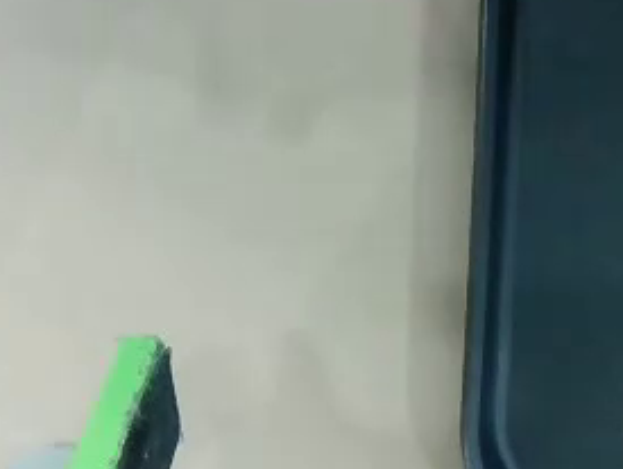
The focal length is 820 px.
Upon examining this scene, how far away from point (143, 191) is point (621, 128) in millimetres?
143

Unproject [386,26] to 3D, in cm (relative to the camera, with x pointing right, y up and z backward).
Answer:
(2.1, 5.9, -22.7)

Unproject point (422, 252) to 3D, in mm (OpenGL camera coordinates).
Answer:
(32, -5, -239)

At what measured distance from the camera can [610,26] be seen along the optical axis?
230mm

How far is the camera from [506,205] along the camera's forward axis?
234 mm

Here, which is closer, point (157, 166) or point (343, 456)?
point (157, 166)

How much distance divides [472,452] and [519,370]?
3.1cm

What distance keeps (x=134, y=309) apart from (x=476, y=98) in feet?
0.370

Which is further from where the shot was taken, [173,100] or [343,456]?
[343,456]

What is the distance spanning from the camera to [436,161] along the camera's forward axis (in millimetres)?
235

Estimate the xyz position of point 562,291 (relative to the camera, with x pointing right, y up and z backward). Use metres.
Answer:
(0.076, -0.018, -0.241)

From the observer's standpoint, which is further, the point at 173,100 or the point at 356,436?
the point at 356,436

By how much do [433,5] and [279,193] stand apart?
7.0cm

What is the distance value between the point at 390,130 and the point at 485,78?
0.032 m

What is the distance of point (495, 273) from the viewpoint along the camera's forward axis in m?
0.235

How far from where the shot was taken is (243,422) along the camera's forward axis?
0.240 metres

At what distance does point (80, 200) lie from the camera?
0.224 meters

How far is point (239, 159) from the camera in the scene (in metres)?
0.228

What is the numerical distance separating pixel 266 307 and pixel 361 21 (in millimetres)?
86

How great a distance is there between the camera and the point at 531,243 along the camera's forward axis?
0.780ft

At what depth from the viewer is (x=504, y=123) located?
0.229m
